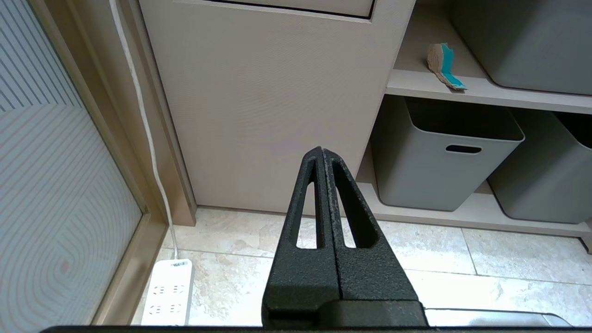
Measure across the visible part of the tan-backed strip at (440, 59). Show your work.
True span ≈ 9.7 cm
Opposite edges: (434, 43), (451, 88)
Span in the image = √((451 − 434)² + (88 − 43)²) = 48 px
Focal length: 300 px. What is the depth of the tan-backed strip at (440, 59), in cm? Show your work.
Depth = focal length × true span / span in the image = 300 × 9.7 / 48 = 60.6 cm
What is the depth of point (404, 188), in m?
0.806
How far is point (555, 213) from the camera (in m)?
0.840
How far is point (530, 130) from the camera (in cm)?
79.3
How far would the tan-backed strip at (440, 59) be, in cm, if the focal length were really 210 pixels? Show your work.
Depth = focal length × true span / span in the image = 210 × 9.7 / 48 = 42.4 cm
